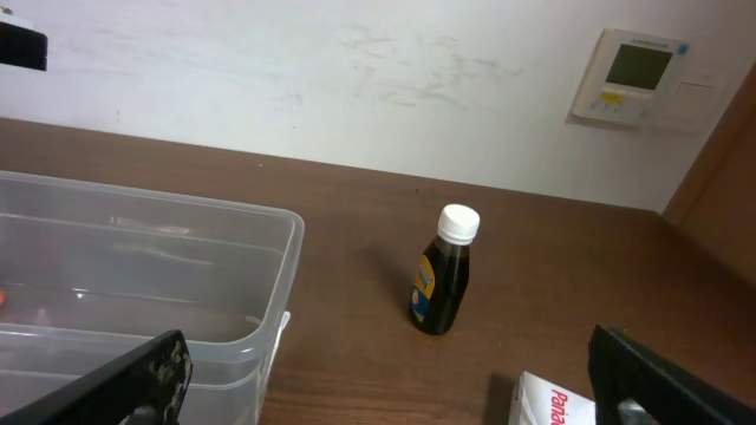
Width of the dark bottle please. Reply in plain English.
The dark bottle has a width of 39 mm.
How wide does the hand have to open to take the white cap? Reply in plain English.
The real width of the white cap is roughly 29 mm.
Which lies at a shorter distance from the camera: the white cap or the thermostat? Reply in plain English.
Of the white cap and the thermostat, nearest the camera position is the white cap.
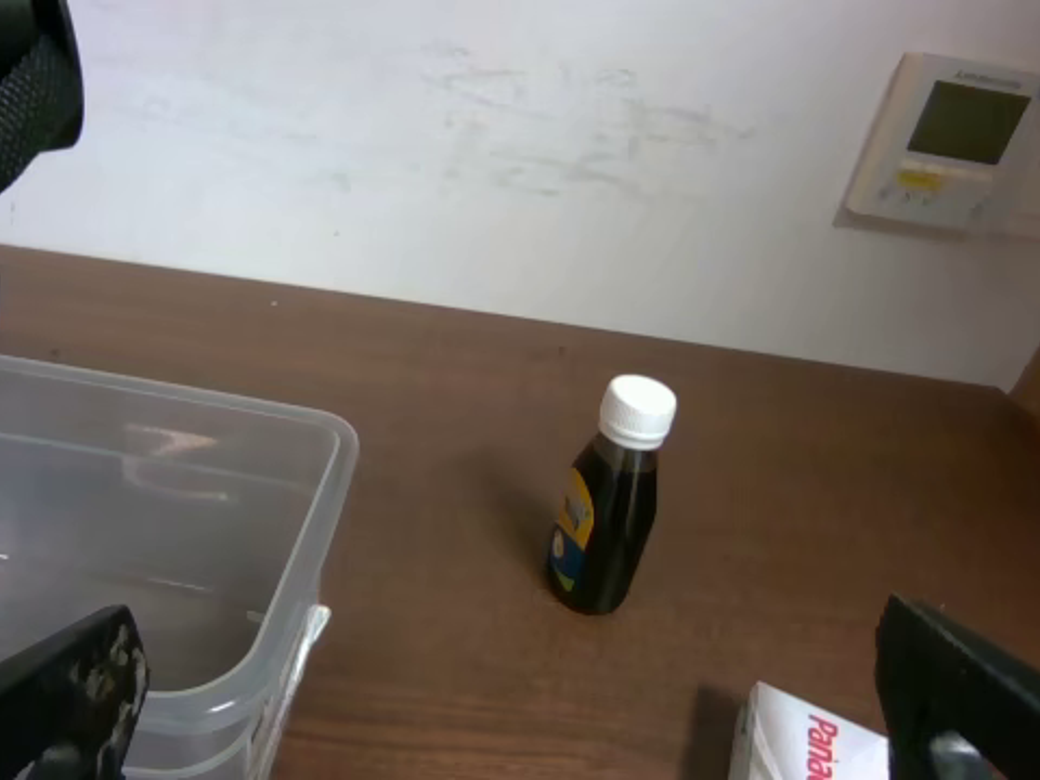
Which lies at a shorter distance from the camera: the thermostat or the container @ (139, 495)? Reply in plain English.
Of the thermostat and the container @ (139, 495), nearest the camera position is the container.
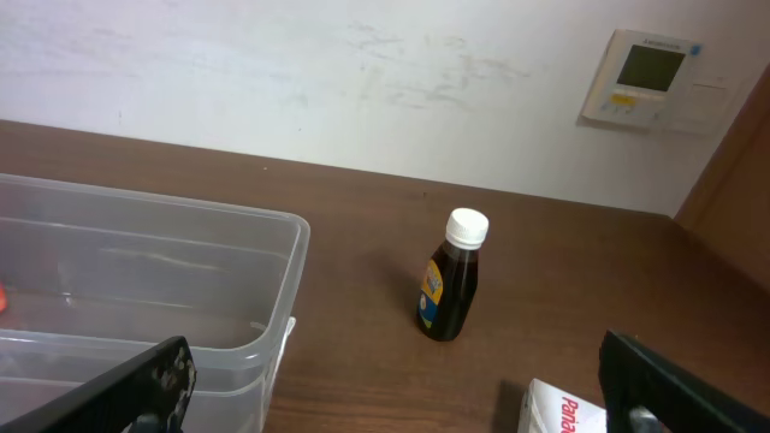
Which lies at a shorter distance from the camera: the thermostat or the dark bottle? Reply in plain English.
Of the thermostat and the dark bottle, nearest the camera position is the dark bottle.
